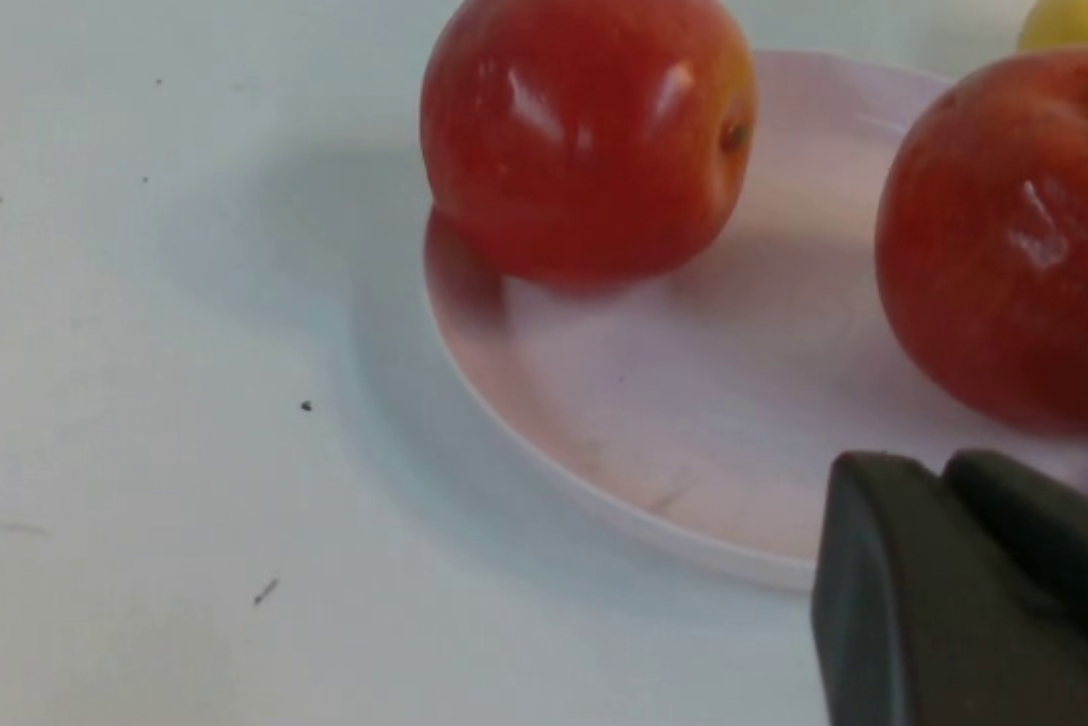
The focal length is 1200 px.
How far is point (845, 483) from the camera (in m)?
0.11
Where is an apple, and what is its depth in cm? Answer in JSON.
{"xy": [993, 202], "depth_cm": 23.4}
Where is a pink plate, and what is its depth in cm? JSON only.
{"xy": [692, 399], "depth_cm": 27.6}
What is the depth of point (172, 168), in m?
0.35
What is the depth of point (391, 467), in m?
0.27
